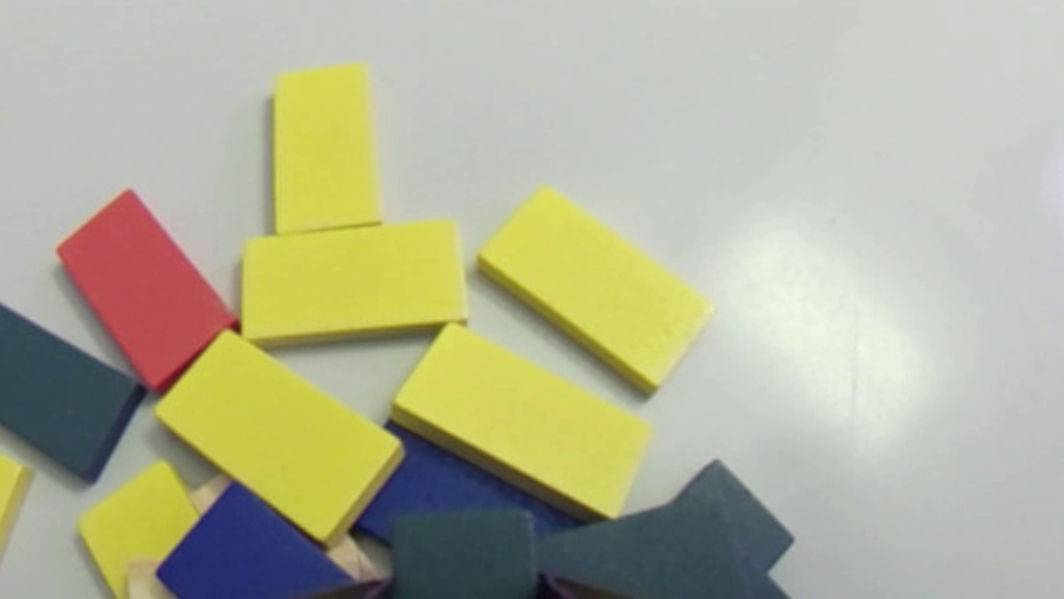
The dark green domino brick near [31, 380] and the yellow brick near [559, 259]: distance (mm)? About 106 mm apart.
From where this photo was taken, how far away is the yellow brick near [559, 259] (mm)? The yellow brick near [559, 259] sits about 145 mm away.
Estimate the physical length of the yellow brick near [559, 259] from the picture. I need it in mm. Maybe 41 mm.
